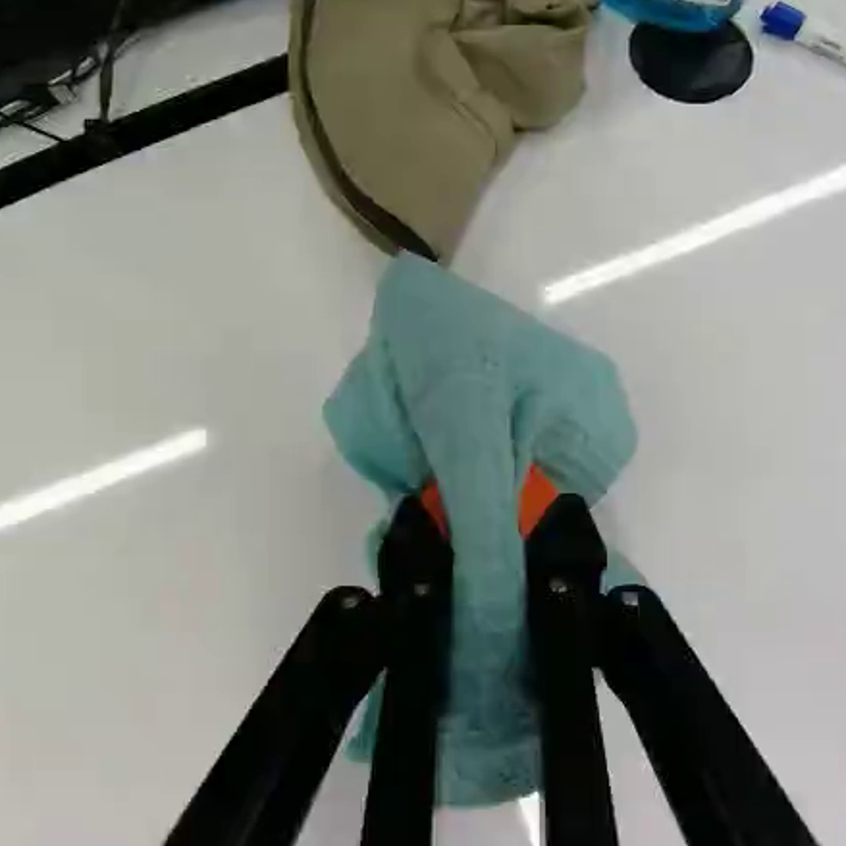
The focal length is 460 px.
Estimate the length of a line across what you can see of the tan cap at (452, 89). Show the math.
Physical size ≈ 20.2 cm
Opposite edges: (291, 89), (581, 89)
Apparent size = 581 - 291 = 290 px
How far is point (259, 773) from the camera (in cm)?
8.5
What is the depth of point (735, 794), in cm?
8.1
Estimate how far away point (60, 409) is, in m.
0.28
